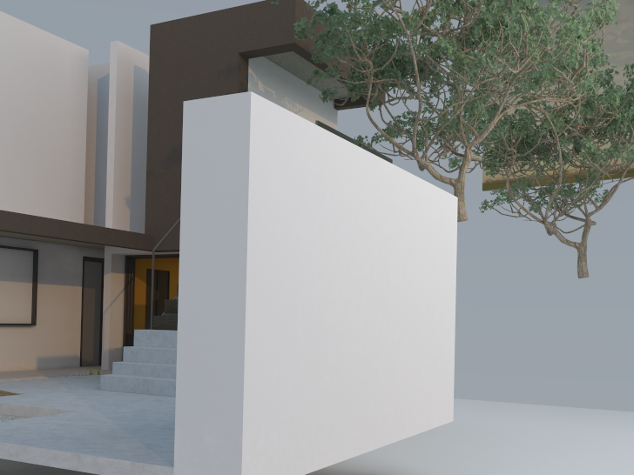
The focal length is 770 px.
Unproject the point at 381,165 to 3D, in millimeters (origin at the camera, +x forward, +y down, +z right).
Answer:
(6370, -578, 523)

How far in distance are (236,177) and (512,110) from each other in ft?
63.3

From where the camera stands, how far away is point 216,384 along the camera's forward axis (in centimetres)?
446

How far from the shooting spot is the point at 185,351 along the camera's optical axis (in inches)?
180

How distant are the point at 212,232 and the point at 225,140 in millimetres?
551

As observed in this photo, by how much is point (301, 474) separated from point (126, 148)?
32.6ft

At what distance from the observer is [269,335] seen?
466cm

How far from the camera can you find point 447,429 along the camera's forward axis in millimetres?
11954

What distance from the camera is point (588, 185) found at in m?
16.4

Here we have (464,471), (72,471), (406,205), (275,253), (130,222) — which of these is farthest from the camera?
(130,222)

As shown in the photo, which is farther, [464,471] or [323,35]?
[323,35]

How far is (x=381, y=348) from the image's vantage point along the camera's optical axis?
6.29 meters

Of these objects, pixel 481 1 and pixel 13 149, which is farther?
pixel 13 149

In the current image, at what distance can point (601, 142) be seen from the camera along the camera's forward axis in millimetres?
17215

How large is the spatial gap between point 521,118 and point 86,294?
882 cm

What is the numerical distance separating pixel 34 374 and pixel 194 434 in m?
8.16

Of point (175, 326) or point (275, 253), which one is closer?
point (275, 253)

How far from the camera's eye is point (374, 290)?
20.3 feet

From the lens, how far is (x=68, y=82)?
13677 millimetres

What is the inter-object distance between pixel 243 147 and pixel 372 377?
243 cm

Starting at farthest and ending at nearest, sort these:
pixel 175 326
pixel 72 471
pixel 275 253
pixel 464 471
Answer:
pixel 175 326 > pixel 464 471 > pixel 72 471 > pixel 275 253

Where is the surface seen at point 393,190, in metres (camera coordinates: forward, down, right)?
(6.59, -0.39, 0.64)

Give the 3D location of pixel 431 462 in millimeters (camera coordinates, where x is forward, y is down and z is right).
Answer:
(9083, 2684, 1369)
